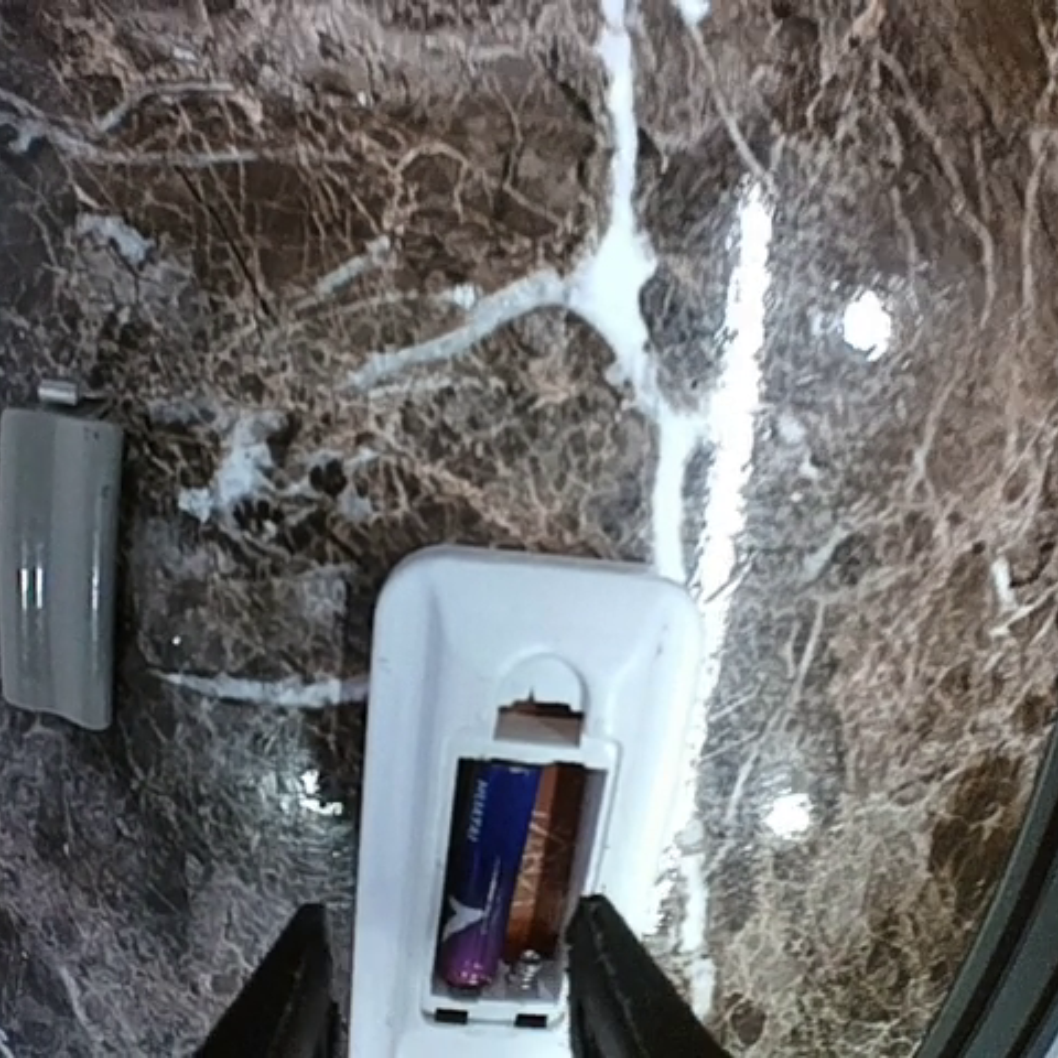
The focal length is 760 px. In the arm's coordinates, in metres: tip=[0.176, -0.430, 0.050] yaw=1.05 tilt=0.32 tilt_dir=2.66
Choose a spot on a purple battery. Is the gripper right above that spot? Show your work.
Purple battery: pixel (474, 865)
Going straight down, the gripper lands at: (456, 877)
Error right in the image ~ 0.003 m
Error up in the image ~ 0.002 m
Image right, in the arm's axes = (cos(yaw), sin(yaw)) = (cos(1.05), sin(1.05)) = (0.498, 0.867)
Image up, in the arm's axes = (-sin(yaw), cos(yaw)) = (-0.867, 0.498)
Move = error right * image right + error up * image up = 0.003 * (0.498, 0.867) + 0.002 * (-0.867, 0.498) = (0.000, 0.004) m
Target = tip + move = (0.176, -0.430) + (0.000, 0.004) = (0.176, -0.426) m
Length of the move = sqrt(0.000**2 + 0.004**2) = 0.004 m
Lined up (within 0.02 m)? 0.004 < 0.02, so yes
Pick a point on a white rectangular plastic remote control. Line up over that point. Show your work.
White rectangular plastic remote control: pixel (516, 640)
Going straight down, the gripper lands at: (456, 877)
Error right in the image ~ 0.009 m
Error up in the image ~ 0.038 m
Image right, in the arm's axes = (cos(yaw), sin(yaw)) = (cos(1.05), sin(1.05)) = (0.498, 0.867)
Image up, in the arm's axes = (-sin(yaw), cos(yaw)) = (-0.867, 0.498)
Move = error right * image right + error up * image up = 0.009 * (0.498, 0.867) + 0.038 * (-0.867, 0.498) = (-0.028, 0.027) m
Target = tip + move = (0.176, -0.430) + (-0.028, 0.027) = (0.148, -0.403) m
Length of the move = sqrt((-0.028)**2 + 0.027**2) = 0.039 m
Lined up to begin with (within 0.02 m)? 0.039 >= 0.02, so no
